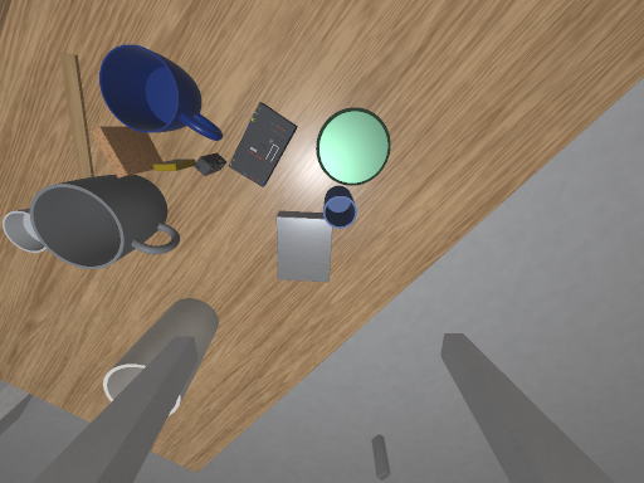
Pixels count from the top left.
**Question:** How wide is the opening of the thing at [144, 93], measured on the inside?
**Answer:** approx. 7.2 cm

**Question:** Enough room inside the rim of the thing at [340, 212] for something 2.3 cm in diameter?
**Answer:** yes

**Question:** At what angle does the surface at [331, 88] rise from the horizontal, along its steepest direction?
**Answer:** approx. 0 deg

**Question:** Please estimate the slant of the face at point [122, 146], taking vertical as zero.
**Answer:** approx. 0 deg

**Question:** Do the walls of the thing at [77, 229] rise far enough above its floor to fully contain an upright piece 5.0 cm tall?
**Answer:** yes

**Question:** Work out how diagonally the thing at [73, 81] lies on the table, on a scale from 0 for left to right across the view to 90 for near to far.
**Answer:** approx. 80 deg

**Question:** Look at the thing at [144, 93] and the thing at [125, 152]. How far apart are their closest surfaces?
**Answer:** approx. 1.7 cm

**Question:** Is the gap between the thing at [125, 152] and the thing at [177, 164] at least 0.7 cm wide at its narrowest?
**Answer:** yes

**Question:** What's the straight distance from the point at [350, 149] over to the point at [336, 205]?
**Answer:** approx. 7.9 cm

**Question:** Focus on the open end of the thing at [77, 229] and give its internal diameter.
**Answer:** approx. 8.8 cm

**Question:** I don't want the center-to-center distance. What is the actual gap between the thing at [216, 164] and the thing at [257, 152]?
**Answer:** approx. 0.8 cm

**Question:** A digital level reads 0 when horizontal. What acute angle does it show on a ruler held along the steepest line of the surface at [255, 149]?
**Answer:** approx. 0 deg

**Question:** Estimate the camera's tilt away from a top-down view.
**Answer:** approx. 22 deg

